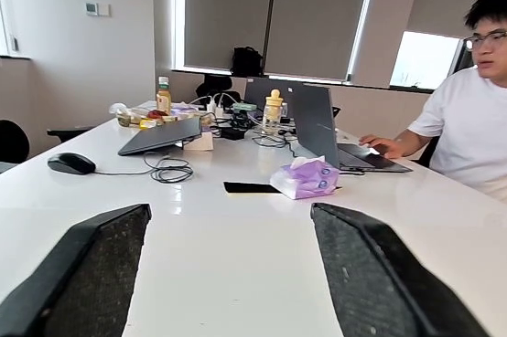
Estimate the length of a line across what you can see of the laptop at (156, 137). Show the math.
Physical size ≈ 23.4 cm
Edge pixels: (124, 145), (201, 126)
Apparent size = √((201 − 124)² + (145 − 126)²) = 79 px
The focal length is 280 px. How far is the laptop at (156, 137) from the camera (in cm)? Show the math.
Depth = focal length × physical size ÷ apparent size = 280 × 23.4 ÷ 79 = 82.9 cm
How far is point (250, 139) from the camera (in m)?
1.087
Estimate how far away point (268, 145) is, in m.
1.008
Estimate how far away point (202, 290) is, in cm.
32.1
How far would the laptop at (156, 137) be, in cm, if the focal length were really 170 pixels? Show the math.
Depth = focal length × physical size ÷ apparent size = 170 × 23.4 ÷ 79 = 50.4 cm
